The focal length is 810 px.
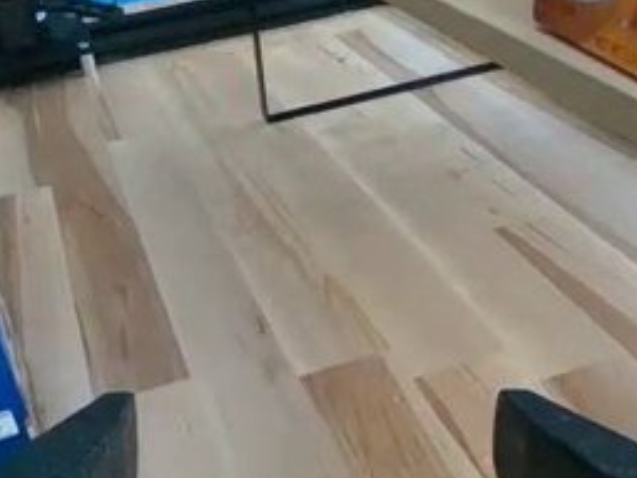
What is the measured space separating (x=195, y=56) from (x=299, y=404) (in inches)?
18.27

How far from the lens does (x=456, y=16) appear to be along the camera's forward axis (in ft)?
0.963

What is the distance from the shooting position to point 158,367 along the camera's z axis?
1.193ft

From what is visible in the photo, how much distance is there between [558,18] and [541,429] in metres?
0.189

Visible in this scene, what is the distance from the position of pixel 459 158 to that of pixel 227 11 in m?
0.362

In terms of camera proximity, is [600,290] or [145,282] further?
[145,282]

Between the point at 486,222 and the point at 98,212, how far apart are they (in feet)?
0.757

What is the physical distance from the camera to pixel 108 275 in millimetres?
433

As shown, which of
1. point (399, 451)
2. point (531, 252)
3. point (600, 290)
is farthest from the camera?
point (531, 252)

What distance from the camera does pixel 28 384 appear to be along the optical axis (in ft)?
1.171

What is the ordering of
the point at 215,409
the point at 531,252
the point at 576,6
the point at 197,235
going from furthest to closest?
the point at 197,235 → the point at 531,252 → the point at 215,409 → the point at 576,6

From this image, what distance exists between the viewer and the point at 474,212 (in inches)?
18.00

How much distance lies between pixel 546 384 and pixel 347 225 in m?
0.157

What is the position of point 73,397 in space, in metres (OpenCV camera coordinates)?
(-0.109, 0.070, 0.349)

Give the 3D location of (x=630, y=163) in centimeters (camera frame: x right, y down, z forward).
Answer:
(18.2, -4.4, 49.3)

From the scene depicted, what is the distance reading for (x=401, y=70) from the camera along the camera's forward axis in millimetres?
651

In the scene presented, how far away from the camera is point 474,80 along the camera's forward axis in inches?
24.35

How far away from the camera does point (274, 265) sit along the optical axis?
0.428 meters

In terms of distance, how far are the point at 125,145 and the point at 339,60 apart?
0.666 ft

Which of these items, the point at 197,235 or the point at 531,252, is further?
the point at 197,235

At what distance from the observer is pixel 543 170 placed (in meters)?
0.493

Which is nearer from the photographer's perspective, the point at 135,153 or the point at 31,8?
the point at 135,153

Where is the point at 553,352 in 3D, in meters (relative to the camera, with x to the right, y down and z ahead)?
(0.100, 0.049, 0.355)
